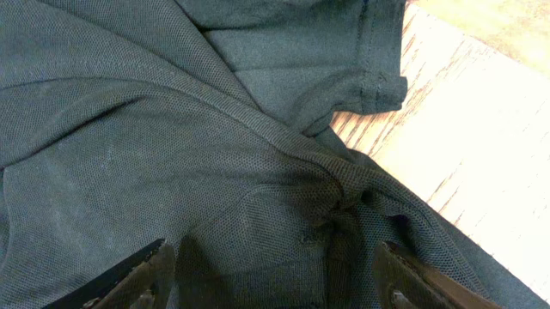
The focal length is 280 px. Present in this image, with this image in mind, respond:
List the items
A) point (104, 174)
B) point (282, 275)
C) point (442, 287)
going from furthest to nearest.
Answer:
point (104, 174)
point (282, 275)
point (442, 287)

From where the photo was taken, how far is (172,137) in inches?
4.55

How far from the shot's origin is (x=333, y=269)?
0.333 feet

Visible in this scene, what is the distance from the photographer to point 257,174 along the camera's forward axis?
102 mm

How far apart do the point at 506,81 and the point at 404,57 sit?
0.165 ft

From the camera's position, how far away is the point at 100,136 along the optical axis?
0.119m

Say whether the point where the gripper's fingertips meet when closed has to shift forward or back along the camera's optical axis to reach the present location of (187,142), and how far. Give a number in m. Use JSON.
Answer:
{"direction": "forward", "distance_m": 0.019}

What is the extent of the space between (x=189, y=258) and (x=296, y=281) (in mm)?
42

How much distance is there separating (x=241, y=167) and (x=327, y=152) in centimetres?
3.2

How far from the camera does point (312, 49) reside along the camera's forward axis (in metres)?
0.137

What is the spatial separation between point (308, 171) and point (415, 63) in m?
0.091

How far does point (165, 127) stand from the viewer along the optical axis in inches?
4.57

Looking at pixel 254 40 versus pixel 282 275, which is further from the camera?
pixel 254 40

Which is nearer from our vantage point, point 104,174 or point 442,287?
point 442,287

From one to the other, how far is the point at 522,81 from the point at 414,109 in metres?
0.055

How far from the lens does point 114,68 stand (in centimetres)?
11.5

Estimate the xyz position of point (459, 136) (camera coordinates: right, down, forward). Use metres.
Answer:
(0.091, -0.008, 0.134)

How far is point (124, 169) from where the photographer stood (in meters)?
0.118

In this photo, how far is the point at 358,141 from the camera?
13.6cm

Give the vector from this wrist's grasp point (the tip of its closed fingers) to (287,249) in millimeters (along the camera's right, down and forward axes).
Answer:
(5, -1, 3)

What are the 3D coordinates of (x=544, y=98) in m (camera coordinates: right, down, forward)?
(0.132, -0.027, 0.134)

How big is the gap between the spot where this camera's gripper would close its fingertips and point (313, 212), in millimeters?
20

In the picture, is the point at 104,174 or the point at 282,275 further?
the point at 104,174

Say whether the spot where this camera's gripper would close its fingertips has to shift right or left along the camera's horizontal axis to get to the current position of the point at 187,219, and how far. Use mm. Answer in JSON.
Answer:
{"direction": "left", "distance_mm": 33}

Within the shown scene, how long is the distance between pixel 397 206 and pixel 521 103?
0.100 metres

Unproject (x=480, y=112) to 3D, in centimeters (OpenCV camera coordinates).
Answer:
(10.2, -2.0, 13.5)

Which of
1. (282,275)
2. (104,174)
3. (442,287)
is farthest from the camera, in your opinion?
(104,174)
